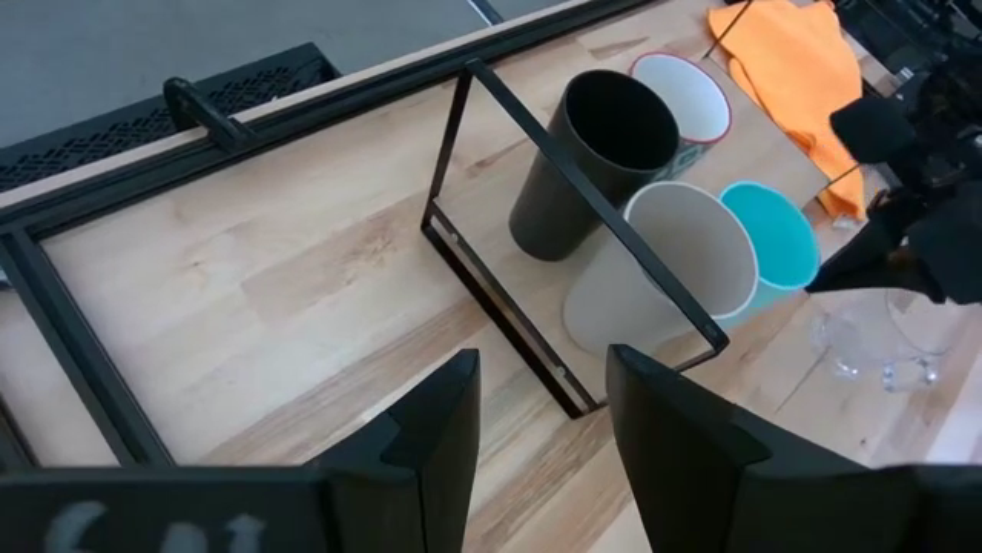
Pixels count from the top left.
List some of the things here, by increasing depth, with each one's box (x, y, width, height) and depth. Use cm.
1. black metal frame: [0, 0, 660, 467], 30.4 cm
2. white cup: [563, 181, 197, 175], 31.2 cm
3. black cup: [509, 71, 171, 190], 33.3 cm
4. turquoise cup: [718, 181, 103, 148], 35.2 cm
5. white cup: [629, 52, 103, 128], 36.5 cm
6. black metal frame: [420, 60, 309, 359], 37.6 cm
7. clear glass mug: [812, 289, 149, 103], 53.3 cm
8. orange cloth: [707, 0, 158, 220], 68.1 cm

